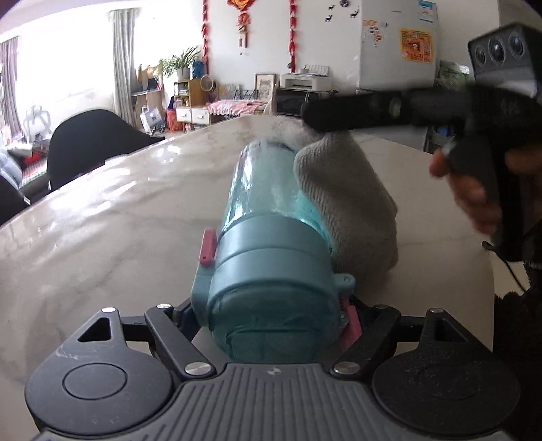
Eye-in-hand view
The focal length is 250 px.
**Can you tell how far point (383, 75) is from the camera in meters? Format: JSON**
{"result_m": 1.29}

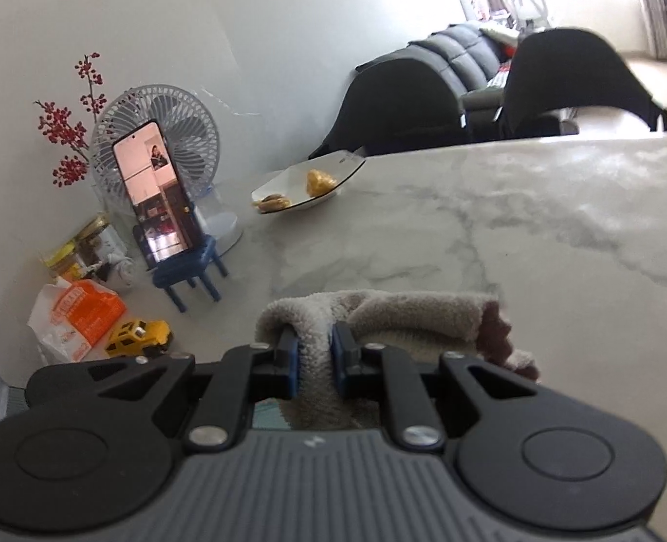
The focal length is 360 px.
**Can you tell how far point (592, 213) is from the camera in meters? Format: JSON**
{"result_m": 0.26}

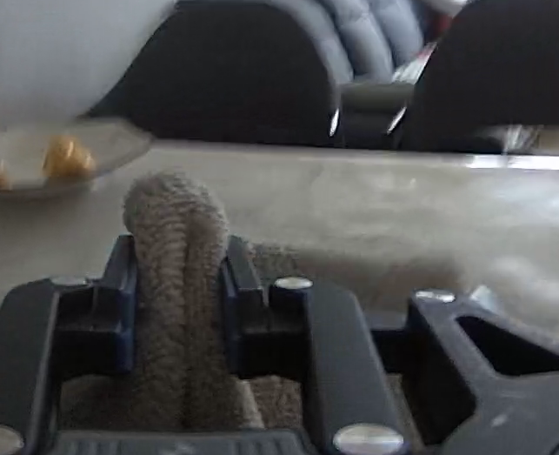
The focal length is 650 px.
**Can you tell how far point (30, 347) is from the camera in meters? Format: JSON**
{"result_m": 0.07}

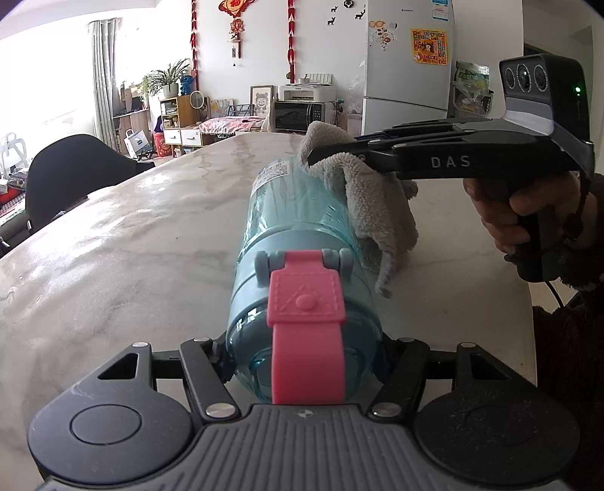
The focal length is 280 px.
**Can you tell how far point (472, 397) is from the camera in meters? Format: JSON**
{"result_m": 0.06}

